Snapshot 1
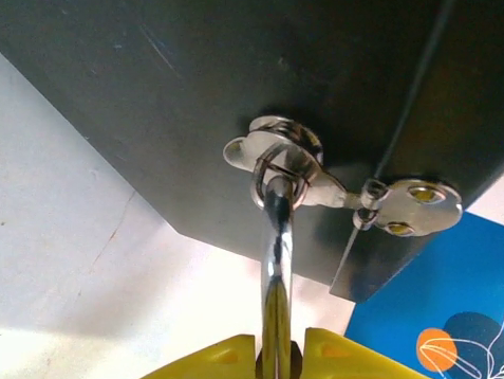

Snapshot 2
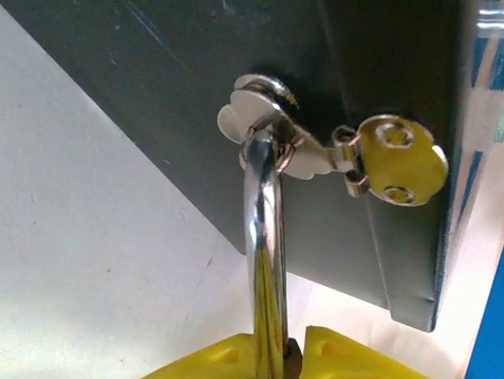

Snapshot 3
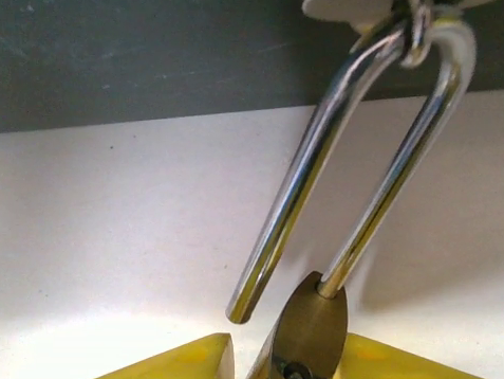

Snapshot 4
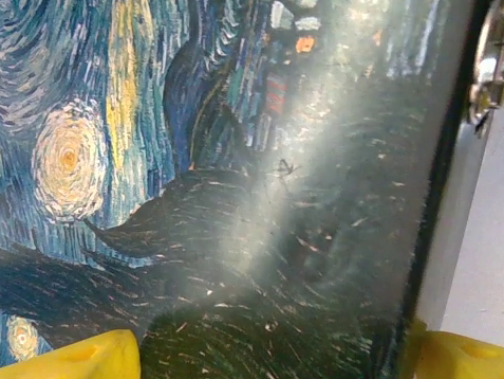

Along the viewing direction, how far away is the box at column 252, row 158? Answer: 77 mm.
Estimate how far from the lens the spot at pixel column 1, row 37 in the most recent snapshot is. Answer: 121 mm.
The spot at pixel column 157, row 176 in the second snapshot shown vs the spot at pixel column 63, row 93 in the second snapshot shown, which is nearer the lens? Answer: The spot at pixel column 63, row 93 in the second snapshot shown.
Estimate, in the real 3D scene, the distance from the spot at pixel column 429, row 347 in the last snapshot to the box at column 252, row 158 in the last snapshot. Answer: 55 mm.
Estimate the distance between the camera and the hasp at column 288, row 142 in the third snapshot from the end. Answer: 68 mm.
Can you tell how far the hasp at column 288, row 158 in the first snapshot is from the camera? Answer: 72 mm.
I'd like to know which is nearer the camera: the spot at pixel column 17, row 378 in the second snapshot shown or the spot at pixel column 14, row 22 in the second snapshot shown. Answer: The spot at pixel column 14, row 22 in the second snapshot shown.
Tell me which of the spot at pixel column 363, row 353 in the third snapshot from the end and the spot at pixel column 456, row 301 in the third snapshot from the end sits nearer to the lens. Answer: The spot at pixel column 363, row 353 in the third snapshot from the end.
